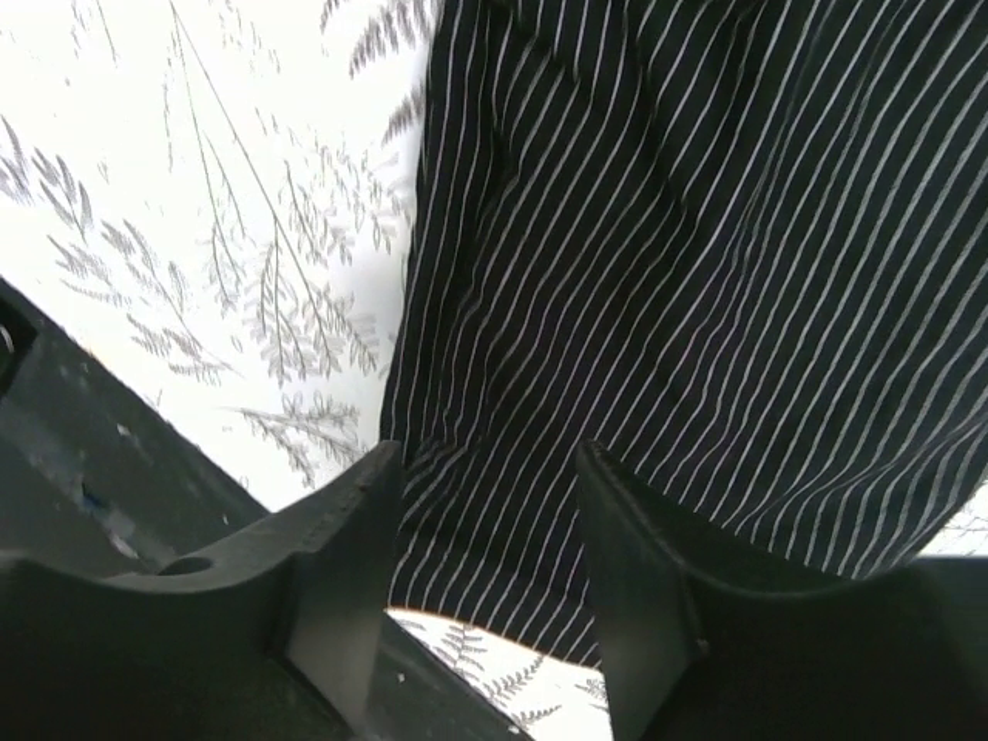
Distance from the end of the fingers to the striped fabric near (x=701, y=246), please.
About 74 mm straight-line.
